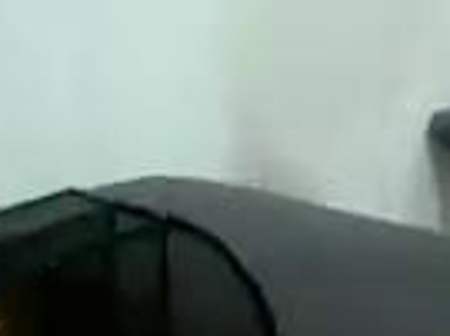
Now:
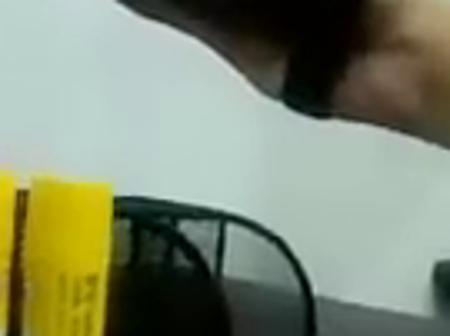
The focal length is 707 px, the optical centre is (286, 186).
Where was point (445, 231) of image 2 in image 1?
[438, 75]
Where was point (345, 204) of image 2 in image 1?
[325, 75]
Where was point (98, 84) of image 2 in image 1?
[36, 3]
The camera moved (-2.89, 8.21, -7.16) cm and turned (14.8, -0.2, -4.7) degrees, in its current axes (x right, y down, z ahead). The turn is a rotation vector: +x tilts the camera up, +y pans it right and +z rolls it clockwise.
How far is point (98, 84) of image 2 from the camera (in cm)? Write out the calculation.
Match in image 1: (36, 3)
Lens distortion: too large to triangulate
Depth by eye ≈ 74.1 cm
